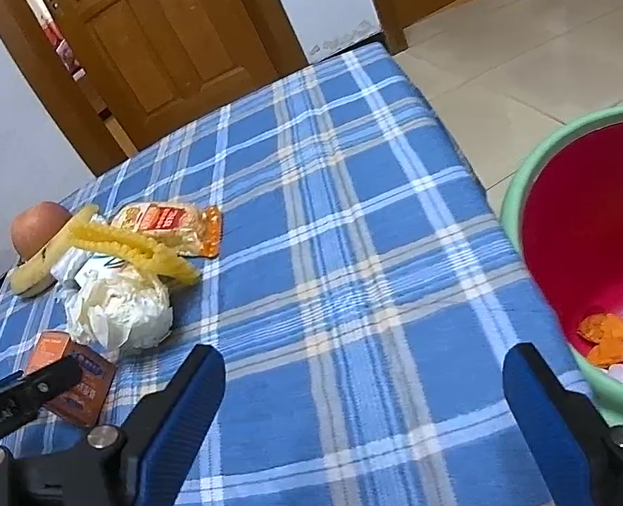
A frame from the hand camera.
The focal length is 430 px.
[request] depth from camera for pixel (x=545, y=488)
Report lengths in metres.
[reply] About 0.128 m
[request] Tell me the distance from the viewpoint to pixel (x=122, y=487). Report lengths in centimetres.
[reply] About 6.8 cm
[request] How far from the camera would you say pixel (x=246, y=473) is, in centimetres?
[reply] About 18.6 cm
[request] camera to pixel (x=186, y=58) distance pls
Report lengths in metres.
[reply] About 1.726 m
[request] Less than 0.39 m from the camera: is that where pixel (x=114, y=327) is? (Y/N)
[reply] Y
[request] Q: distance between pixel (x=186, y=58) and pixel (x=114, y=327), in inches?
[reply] About 70.9 in
